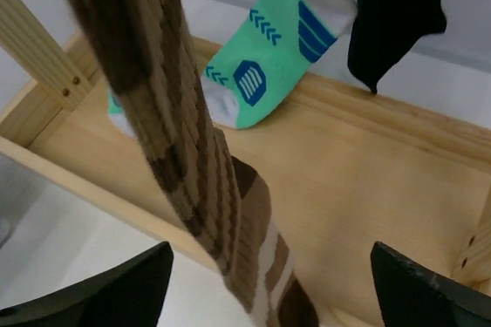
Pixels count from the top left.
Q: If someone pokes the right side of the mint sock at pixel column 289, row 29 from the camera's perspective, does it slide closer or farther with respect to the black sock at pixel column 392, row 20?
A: farther
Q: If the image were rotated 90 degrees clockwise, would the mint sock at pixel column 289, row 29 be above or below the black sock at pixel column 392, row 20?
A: above
